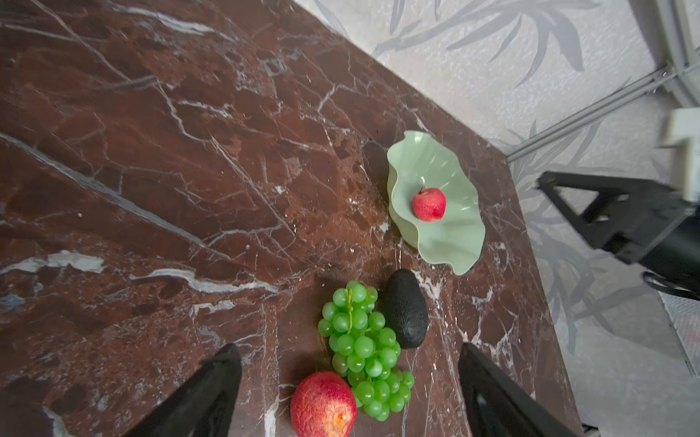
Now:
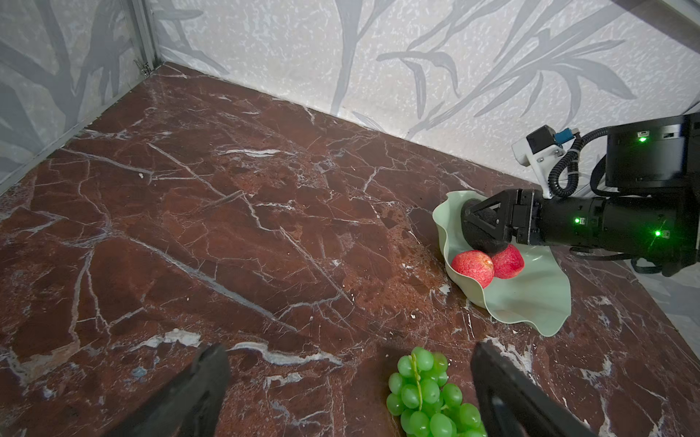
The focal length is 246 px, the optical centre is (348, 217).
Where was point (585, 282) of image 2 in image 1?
[493, 230]
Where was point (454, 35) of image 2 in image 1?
out of view
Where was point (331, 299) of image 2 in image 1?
[272, 228]
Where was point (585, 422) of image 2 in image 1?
[465, 333]
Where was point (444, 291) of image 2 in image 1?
[383, 228]
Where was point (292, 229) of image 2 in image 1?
[227, 143]
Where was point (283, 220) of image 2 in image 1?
[216, 128]
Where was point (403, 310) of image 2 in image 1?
[343, 243]
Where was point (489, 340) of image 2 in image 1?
[413, 273]
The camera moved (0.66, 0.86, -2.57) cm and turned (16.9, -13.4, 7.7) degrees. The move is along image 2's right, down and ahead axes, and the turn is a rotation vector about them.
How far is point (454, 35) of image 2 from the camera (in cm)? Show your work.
Match in image 1: out of view, so can't triangulate
Estimated depth ≈ 49.3 cm
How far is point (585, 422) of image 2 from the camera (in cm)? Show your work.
Match in image 1: (465, 333)
Lens distortion: small, but non-square pixels can throw off triangulation
Estimated depth ≈ 32.1 cm
